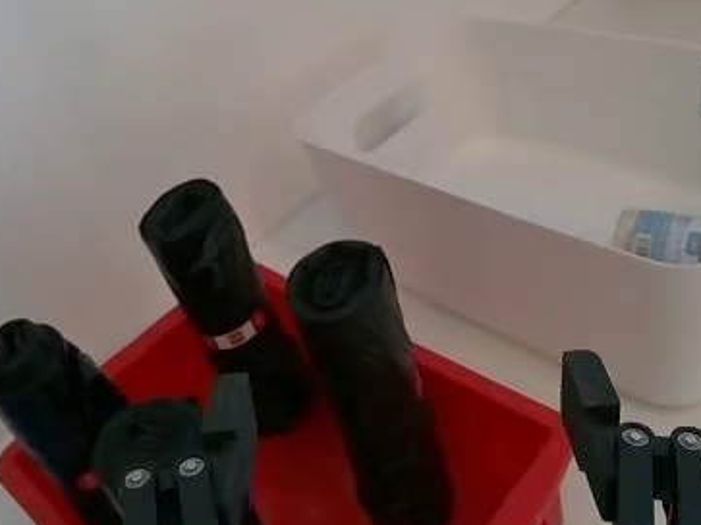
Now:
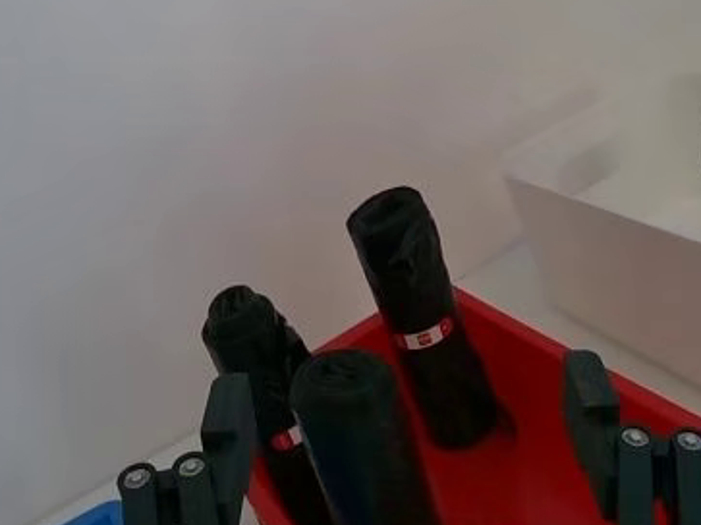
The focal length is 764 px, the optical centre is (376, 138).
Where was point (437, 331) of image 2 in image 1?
[249, 327]
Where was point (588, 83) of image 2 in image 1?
[377, 29]
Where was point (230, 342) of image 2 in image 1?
[16, 392]
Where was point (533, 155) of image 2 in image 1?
[330, 115]
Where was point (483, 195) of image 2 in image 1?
[279, 154]
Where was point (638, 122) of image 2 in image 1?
[429, 71]
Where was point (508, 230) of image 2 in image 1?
[307, 186]
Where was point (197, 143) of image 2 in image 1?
out of view
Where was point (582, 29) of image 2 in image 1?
out of view
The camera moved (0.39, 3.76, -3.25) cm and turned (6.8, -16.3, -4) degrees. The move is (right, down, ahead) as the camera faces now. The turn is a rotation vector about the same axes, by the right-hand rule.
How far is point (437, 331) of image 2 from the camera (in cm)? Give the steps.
In image 1: (249, 327)
Lens distortion: small
Without the rotation = (249, 327) rotated by (-6.8, 16.3, 4) degrees = (451, 423)
Shift in y = 423 − 331 = 92 px
Pixels from centre = 423 − 138 = 285 px
Depth = (focal length × move down − pixels from centre × move ahead) / shift = (764 × 3.76 − 285 × (-3.25)) / 92 = (2872.64 − (-926.25)) / 92 = 3798.89 / 92 = 41.3 cm
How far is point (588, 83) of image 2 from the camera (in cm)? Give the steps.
In image 1: (377, 29)
Lens distortion: small
Without the rotation = (377, 29) rotated by (-6.8, 16.3, 4) degrees = (604, 126)
Shift in y = 126 − 83 = 43 px
Pixels from centre = 126 − 138 = -12 px
Depth = (focal length × move down − pixels from centre × move ahead) / shift = (764 × 3.76 − (-12) × (-3.25)) / 43 = (2872.64 − 39) / 43 = 2833.64 / 43 = 65.9 cm
